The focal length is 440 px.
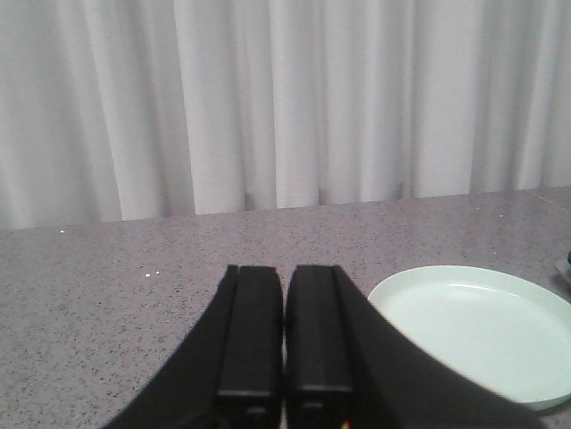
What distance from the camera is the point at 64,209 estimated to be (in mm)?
727

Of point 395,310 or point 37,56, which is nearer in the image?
point 395,310

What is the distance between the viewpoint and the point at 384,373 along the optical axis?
0.068m

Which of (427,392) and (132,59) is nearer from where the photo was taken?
(427,392)

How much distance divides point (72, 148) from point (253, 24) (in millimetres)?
345

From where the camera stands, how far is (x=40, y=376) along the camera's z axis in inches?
14.74

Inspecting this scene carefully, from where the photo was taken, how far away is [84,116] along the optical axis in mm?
687

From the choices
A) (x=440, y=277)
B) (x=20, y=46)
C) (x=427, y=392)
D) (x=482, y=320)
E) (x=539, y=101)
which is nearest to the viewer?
(x=427, y=392)

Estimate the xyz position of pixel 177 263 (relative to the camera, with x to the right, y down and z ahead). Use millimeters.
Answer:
(-137, 86, 551)

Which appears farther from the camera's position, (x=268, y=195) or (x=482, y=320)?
(x=268, y=195)

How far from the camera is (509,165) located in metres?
0.738

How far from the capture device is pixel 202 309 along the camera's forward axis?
1.483ft

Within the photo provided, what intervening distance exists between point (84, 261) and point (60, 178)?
203 millimetres

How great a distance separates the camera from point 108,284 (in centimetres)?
51.1

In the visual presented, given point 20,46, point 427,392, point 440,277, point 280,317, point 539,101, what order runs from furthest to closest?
point 539,101 > point 20,46 > point 440,277 > point 280,317 > point 427,392

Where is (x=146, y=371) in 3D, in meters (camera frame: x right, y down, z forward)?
(-0.118, 0.149, 0.374)

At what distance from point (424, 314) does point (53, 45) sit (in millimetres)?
621

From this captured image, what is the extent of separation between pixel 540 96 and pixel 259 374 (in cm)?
74.7

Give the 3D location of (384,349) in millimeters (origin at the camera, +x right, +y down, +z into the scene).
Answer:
(16, 26, 74)

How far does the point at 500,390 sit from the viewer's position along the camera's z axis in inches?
12.93

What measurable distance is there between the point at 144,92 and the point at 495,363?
1.883 ft

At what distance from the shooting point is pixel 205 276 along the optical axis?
20.33 inches

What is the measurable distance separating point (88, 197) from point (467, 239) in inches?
23.23
